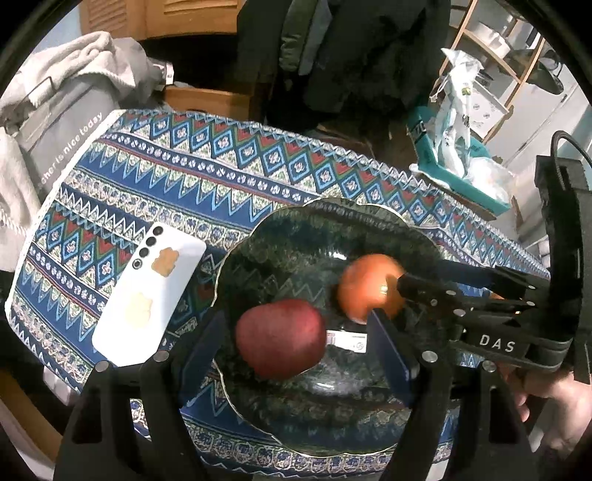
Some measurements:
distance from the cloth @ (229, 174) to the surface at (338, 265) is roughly 17 cm
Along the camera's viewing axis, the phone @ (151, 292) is 19 cm out.
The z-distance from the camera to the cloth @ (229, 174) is 26 cm.
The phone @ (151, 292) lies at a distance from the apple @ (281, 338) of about 14 cm.
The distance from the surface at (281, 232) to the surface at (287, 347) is 13 cm.
